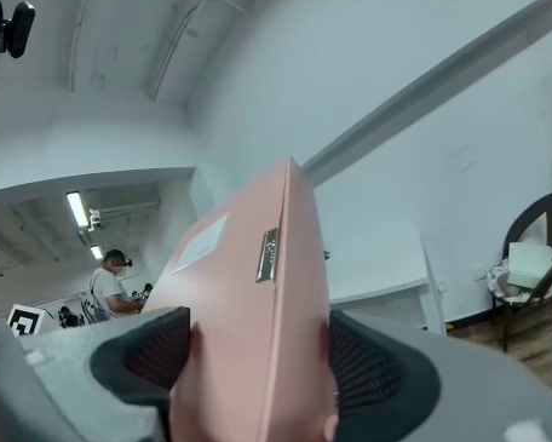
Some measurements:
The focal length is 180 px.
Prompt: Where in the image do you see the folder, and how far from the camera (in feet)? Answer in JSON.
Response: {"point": [245, 359], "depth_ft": 0.2}

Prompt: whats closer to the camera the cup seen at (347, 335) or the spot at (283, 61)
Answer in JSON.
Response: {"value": null}

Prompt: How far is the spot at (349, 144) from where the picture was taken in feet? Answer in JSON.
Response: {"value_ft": 4.0}

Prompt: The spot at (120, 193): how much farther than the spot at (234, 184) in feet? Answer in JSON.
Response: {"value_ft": 3.9}

